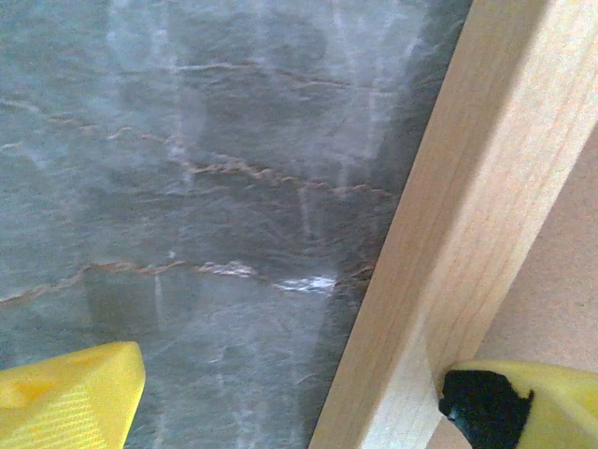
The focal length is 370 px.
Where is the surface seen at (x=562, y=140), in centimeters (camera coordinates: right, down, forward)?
(5.1, -1.6, 7.0)

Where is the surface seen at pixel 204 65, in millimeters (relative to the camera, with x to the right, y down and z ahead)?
(-19, -33, 77)

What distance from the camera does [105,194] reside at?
85 mm

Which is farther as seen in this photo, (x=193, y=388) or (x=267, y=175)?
(x=193, y=388)

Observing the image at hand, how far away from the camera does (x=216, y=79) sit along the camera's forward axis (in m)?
0.078

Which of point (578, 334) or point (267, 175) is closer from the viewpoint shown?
point (267, 175)

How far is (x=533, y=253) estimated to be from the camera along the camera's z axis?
0.100m

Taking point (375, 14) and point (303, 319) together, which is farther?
point (303, 319)

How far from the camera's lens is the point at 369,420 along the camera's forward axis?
8.9cm

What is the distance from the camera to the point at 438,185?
75 mm

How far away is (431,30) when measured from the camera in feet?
0.256

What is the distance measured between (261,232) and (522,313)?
8.0cm

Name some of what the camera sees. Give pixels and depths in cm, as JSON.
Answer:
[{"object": "worktop", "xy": [188, 187], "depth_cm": 8.6}]

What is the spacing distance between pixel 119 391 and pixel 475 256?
8.6 centimetres

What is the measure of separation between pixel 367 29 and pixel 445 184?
3.6 centimetres

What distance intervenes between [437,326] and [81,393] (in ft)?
0.247

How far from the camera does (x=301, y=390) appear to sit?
0.115 m

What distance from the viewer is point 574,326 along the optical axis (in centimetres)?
11.0
